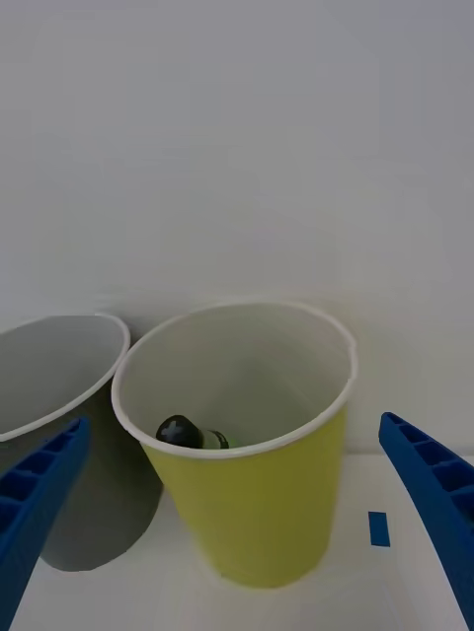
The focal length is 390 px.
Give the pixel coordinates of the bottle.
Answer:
[191,434]

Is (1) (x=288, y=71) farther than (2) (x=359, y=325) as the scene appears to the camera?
No

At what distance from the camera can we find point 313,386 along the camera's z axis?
40.3 cm

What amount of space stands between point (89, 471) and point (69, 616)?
0.162 meters

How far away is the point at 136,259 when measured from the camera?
410 millimetres

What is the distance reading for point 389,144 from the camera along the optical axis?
1.059 ft

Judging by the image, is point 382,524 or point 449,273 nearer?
point 449,273

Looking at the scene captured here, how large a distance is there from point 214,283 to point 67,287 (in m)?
0.171

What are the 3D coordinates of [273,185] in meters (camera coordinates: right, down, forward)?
(0.036, -0.121, 0.353)

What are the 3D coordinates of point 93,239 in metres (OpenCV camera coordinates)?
(-0.146, -0.083, 0.404)

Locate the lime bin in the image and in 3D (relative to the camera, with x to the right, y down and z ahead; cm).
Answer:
[267,513], at (2.7, 15.5, 30.6)

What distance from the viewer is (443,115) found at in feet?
1.005

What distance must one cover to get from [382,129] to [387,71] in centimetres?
4.1

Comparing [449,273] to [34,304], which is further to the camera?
[34,304]

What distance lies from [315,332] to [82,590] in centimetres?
36.3

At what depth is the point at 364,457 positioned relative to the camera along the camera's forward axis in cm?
49.6

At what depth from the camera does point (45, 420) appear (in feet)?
0.983

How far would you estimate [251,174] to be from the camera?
35.1 cm

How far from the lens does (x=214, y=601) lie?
0.376 metres
